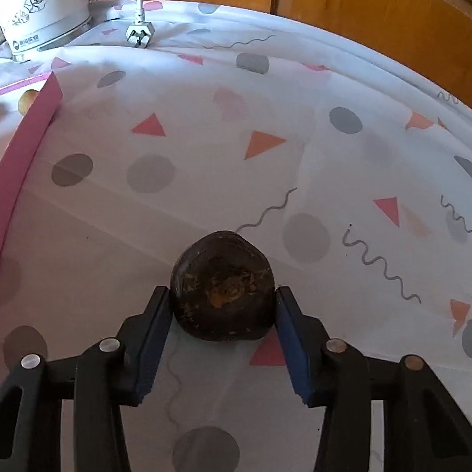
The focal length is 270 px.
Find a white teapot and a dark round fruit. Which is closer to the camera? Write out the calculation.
White teapot: pixel (50, 19), depth ≈ 25.5 cm
Dark round fruit: pixel (221, 278), depth ≈ 11.1 cm
Comparison: 11.1 < 25.5
Closer to the camera: dark round fruit
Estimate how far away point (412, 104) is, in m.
0.23
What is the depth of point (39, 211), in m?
0.15
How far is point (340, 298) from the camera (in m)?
0.14
